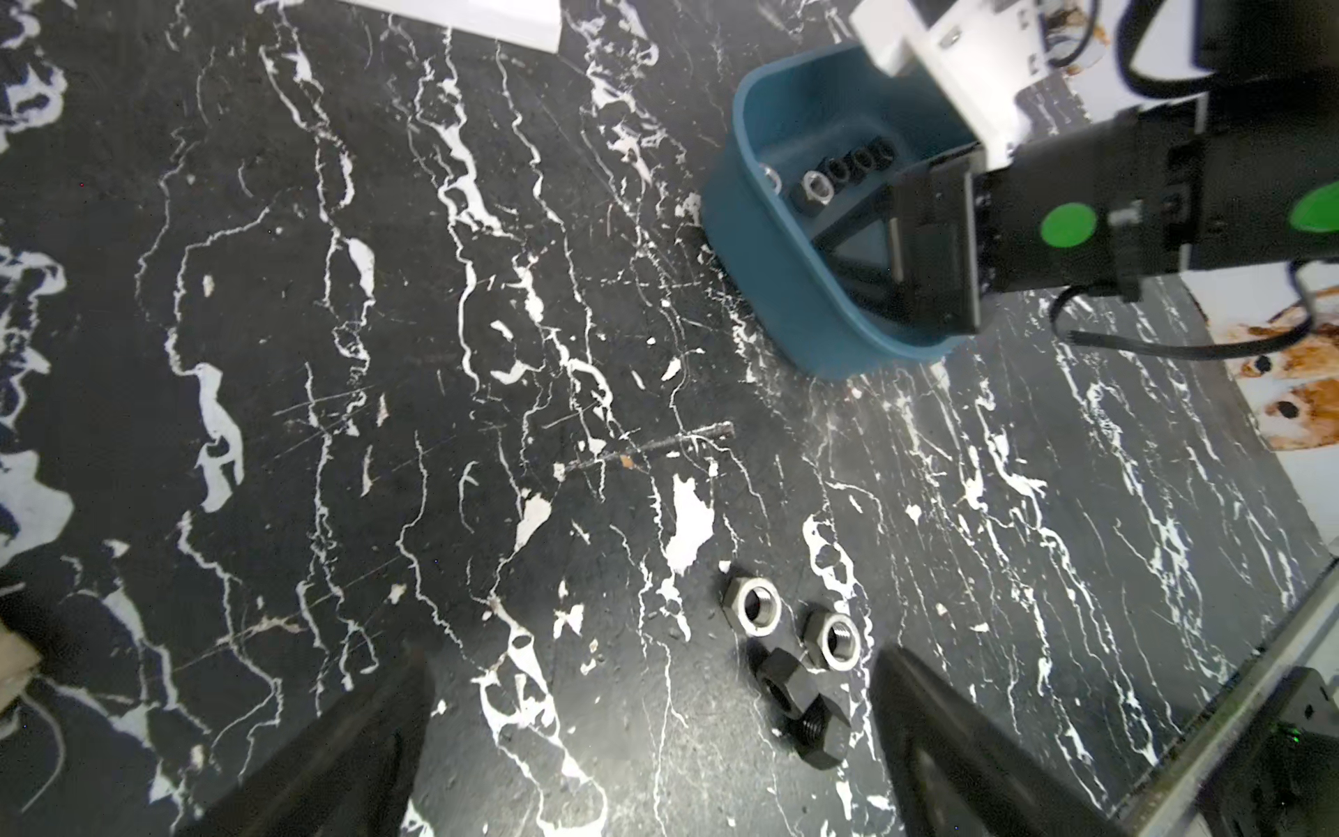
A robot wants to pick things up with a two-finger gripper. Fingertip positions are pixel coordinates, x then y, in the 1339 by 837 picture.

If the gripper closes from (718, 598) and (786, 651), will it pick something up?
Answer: No

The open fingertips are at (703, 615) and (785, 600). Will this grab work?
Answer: Yes

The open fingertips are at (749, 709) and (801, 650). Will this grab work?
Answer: Yes

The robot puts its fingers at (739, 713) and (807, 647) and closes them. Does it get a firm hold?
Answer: Yes

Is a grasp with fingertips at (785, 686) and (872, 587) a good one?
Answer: No

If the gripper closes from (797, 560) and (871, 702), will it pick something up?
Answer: Yes

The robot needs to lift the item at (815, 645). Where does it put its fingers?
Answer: [[785, 619], [865, 641]]

